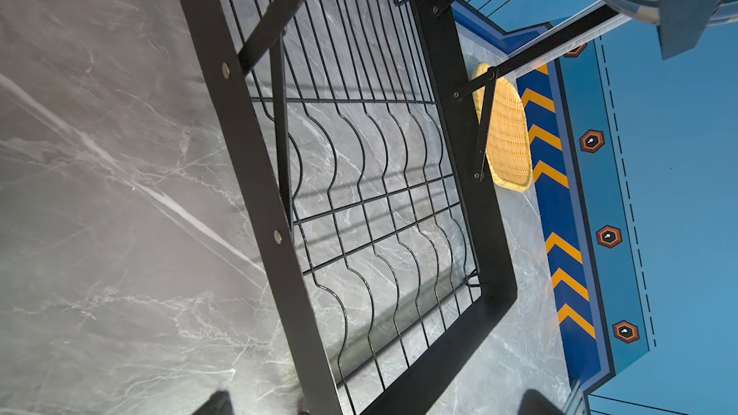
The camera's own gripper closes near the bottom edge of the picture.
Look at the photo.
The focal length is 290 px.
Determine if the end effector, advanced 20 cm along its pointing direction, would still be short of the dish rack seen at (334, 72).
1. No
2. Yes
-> 2
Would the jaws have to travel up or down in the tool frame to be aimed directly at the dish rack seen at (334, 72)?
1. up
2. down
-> 1
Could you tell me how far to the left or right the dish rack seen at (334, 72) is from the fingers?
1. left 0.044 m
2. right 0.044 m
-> 1
